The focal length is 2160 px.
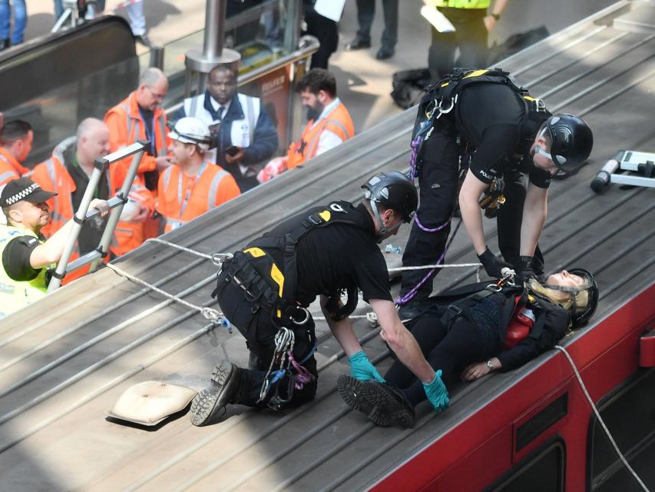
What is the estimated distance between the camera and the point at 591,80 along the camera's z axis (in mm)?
16753

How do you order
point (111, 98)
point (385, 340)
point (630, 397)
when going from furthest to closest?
point (111, 98) → point (630, 397) → point (385, 340)

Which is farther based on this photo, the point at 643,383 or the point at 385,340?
the point at 643,383

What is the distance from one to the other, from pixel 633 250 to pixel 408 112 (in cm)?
399

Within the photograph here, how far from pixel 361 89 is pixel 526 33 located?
2.67 m

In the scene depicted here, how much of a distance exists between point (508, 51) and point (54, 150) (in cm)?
824

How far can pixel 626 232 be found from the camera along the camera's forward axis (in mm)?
12893

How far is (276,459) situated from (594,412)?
2.03m

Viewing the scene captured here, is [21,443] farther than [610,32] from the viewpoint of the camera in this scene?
No

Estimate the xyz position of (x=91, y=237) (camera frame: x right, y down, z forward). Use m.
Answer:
(-1.34, -0.05, 12.34)

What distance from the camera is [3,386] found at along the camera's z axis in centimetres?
1016

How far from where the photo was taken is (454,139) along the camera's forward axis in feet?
37.0

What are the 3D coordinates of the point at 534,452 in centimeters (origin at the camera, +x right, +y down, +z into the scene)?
(95, 95, 992)

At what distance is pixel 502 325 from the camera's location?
1042cm

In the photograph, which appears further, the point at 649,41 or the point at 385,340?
the point at 649,41

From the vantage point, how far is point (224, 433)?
31.1 ft

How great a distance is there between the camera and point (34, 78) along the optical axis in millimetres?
16810

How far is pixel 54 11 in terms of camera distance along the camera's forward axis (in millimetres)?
26621

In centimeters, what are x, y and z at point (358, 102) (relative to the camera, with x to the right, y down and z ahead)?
(34, -155, 2338)

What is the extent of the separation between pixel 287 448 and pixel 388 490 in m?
0.73

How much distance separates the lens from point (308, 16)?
2217 cm

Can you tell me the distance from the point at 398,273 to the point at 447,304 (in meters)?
1.04

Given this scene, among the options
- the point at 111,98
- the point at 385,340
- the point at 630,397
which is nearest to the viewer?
the point at 385,340
